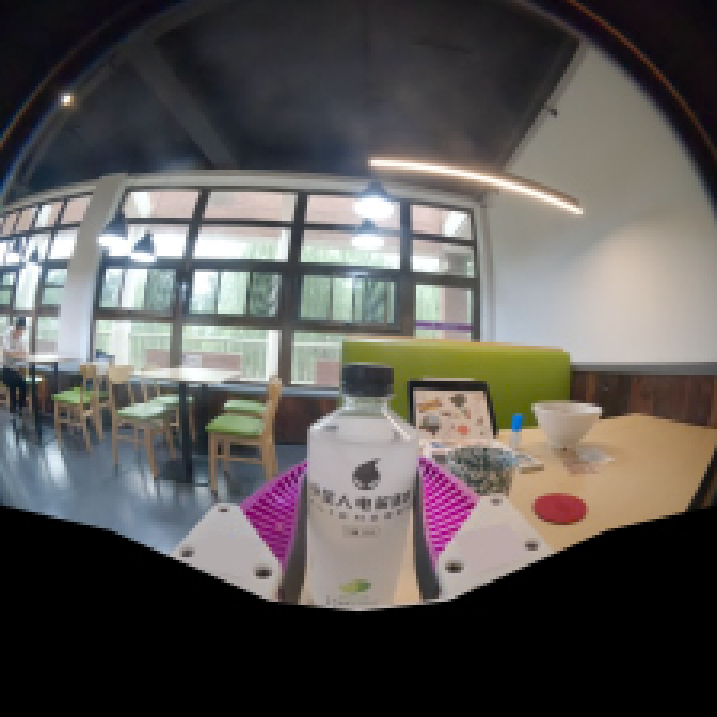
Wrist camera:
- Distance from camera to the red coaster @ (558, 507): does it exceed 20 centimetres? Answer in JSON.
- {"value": true}
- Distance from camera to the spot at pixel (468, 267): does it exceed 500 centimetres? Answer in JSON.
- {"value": false}
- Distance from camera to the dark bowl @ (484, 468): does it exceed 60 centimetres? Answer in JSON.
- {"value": false}
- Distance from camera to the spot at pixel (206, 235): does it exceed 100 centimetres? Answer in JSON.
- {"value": true}
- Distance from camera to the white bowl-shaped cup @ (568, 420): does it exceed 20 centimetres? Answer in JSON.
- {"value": true}
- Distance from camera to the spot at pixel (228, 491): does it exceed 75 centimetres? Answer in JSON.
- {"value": true}
